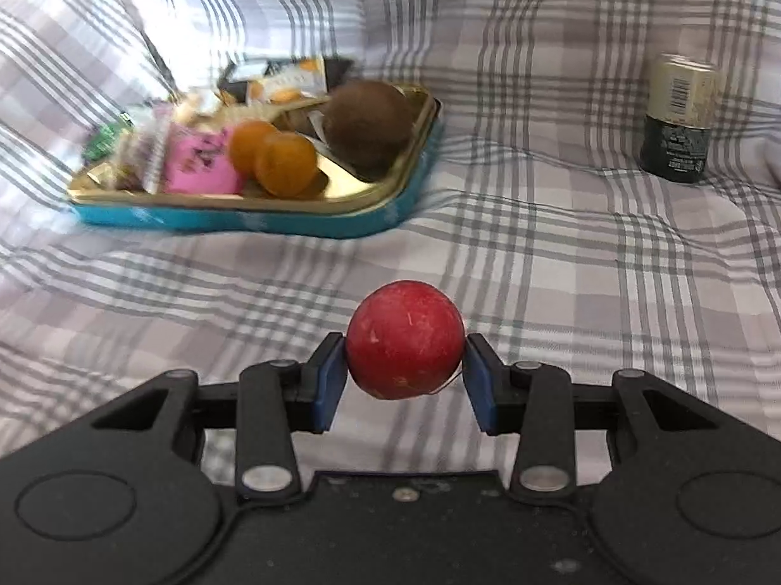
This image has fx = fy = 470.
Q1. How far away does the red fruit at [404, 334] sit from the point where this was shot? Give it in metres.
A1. 0.127 metres

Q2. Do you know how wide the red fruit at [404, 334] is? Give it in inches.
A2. 1.3 inches

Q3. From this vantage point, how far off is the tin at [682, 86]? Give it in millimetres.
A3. 296 millimetres

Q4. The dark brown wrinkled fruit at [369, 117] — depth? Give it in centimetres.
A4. 30.5 centimetres

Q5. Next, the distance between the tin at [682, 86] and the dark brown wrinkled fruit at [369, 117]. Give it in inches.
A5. 9.1 inches

